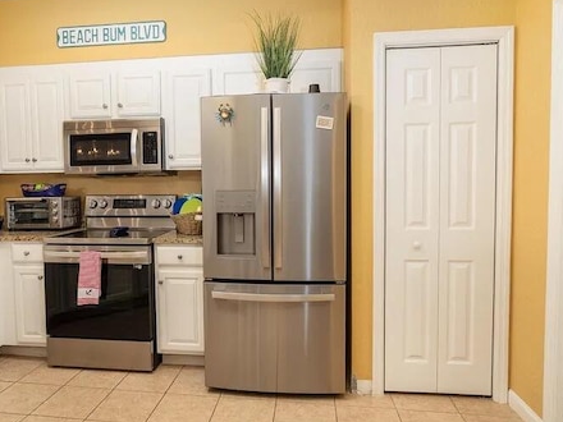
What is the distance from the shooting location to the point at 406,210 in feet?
7.86

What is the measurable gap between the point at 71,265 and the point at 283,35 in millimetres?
2061

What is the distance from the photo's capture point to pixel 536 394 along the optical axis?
2.17m

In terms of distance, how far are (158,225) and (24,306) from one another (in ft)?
3.55

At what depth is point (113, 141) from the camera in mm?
2832

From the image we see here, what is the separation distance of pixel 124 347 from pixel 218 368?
698 millimetres

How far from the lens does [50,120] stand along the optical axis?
115 inches

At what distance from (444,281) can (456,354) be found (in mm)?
432

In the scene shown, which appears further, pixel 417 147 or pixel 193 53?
pixel 193 53

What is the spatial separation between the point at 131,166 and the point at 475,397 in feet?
8.57

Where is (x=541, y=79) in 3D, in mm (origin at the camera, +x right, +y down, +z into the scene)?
(1245, -636, 2063)

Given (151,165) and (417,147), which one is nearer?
(417,147)

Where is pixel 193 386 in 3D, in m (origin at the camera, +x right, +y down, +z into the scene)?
(-0.55, 1.09, 2.52)

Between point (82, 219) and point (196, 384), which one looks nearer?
point (196, 384)

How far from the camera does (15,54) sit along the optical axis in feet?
9.96

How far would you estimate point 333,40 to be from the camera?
9.62 feet

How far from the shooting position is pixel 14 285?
8.96 feet

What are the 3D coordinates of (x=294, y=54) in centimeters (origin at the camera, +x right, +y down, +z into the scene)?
(9, -112, 288)

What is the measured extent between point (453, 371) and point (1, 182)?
3617 mm

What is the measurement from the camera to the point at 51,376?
2.57m

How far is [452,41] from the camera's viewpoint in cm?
231
